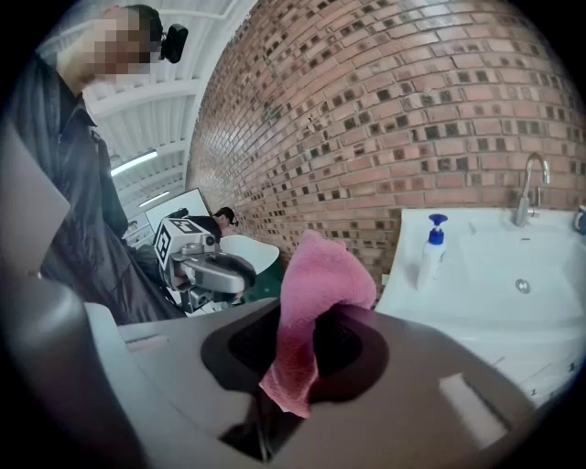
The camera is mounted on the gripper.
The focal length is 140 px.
Question: From the camera, how far is the pink cloth at column 315, row 284 (centimetres)? Tell me briefly.
Answer: Roughly 8 centimeters from the viewpoint.

Question: How long would a straight line from point column 190, row 296 to point column 305, row 304 be (centimetres)? Tell me briefly.
Answer: approx 22 centimeters

Question: Find the depth of point column 381, row 114. Give it in centimetres. Tell me briefly.
Answer: Somewhere near 39 centimeters.

Question: Is point column 308, row 240 more remote from the camera than point column 190, row 296? True or false?
Answer: false

